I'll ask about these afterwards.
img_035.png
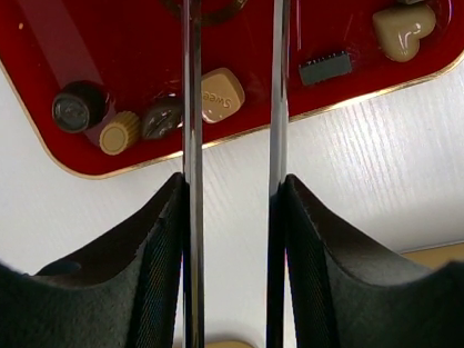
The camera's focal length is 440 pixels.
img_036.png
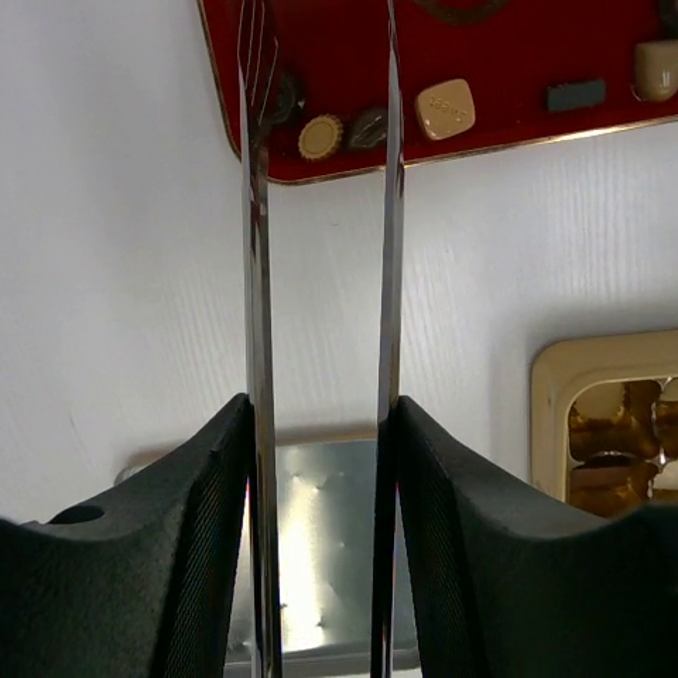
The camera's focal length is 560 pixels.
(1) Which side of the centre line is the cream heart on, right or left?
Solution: right
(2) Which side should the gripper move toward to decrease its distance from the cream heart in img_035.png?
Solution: right
